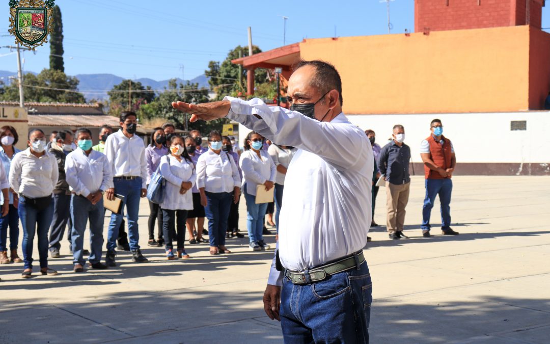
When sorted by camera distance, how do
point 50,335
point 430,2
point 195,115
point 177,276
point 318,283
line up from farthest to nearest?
point 430,2, point 177,276, point 50,335, point 318,283, point 195,115

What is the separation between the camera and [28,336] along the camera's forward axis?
579cm

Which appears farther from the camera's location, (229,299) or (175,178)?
(175,178)

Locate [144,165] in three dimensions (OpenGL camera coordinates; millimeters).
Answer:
(-1965, 92, -9945)

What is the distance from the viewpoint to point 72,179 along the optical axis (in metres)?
8.69

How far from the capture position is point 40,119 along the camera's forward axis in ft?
170

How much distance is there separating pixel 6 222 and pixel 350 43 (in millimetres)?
25060

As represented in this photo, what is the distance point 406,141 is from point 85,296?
25.0 m

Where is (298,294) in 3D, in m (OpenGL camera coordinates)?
(0.11, -0.57, -3.09)

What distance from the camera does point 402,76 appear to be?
31.3m

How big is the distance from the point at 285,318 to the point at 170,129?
359 inches

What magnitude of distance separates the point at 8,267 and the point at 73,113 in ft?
168

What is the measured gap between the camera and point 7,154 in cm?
1015

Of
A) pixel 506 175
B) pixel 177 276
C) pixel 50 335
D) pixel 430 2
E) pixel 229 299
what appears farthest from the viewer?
pixel 430 2

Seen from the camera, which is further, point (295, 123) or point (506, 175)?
point (506, 175)

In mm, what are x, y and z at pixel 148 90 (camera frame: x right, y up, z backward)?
(-14666, 9443, -76625)

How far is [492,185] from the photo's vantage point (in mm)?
23219

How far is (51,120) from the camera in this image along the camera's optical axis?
173 ft

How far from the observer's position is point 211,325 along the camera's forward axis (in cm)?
605

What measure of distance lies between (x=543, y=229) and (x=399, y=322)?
715 cm

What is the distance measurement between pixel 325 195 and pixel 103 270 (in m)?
6.60

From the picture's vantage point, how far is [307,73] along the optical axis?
309 centimetres

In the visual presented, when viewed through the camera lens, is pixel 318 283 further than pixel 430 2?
No
